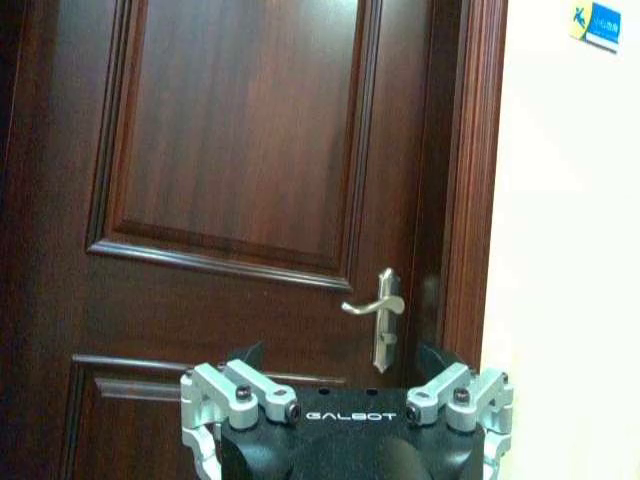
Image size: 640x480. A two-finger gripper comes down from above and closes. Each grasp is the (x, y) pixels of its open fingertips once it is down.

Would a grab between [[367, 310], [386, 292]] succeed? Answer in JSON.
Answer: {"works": false, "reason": "too_narrow"}

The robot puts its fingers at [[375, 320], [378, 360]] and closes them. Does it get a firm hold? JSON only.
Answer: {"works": false, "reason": "misses"}

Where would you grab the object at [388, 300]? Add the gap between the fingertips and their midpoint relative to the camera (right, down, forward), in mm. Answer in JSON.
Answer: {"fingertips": [[369, 290], [369, 317]], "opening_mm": 35, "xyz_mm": [77, 81, 581]}

